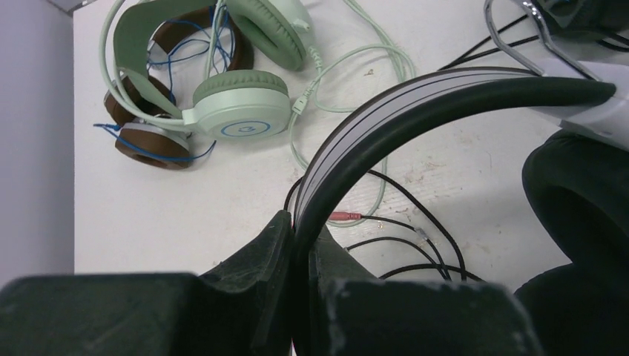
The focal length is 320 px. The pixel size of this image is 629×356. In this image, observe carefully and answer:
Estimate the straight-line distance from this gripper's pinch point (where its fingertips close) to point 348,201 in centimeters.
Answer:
19.9

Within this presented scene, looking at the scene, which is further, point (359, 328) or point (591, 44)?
point (591, 44)

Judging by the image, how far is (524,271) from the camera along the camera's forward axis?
28.2 cm

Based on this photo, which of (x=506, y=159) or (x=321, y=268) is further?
(x=506, y=159)

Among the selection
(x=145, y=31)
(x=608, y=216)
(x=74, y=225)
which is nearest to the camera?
(x=608, y=216)

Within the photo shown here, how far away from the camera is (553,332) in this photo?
15.2cm

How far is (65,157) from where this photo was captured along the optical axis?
0.503 m

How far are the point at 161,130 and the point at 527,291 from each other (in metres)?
0.364

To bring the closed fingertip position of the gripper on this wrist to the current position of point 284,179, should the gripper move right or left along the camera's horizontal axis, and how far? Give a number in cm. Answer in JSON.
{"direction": "left", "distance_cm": 2.7}

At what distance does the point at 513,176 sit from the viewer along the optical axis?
0.977 ft

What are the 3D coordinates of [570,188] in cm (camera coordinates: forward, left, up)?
(12.0, -9.7, -0.2)

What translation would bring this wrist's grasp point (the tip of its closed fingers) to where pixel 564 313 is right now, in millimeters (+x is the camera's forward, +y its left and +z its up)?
(5, -127, -47)

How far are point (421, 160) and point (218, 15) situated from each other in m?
0.265

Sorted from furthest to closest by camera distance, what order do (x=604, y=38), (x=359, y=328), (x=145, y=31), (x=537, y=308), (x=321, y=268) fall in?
(x=145, y=31), (x=604, y=38), (x=537, y=308), (x=321, y=268), (x=359, y=328)

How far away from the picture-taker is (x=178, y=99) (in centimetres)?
43.8

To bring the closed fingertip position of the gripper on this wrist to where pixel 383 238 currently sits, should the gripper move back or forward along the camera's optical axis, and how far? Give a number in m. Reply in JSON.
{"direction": "forward", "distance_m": 0.173}

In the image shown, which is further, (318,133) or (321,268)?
(318,133)

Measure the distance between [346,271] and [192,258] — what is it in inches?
13.89

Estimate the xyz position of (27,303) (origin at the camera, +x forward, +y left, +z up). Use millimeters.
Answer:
(33, 29, -13)

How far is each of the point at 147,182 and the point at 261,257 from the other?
401mm

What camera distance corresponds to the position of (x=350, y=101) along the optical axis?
0.361 metres

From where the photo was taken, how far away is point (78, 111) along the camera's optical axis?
49.7 cm

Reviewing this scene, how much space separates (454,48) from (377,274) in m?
0.248

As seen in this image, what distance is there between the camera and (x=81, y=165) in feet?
1.563

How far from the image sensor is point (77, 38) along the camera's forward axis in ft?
1.737

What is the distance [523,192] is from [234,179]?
1.004 ft

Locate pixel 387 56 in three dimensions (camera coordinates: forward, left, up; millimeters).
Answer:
(357, -84, 140)
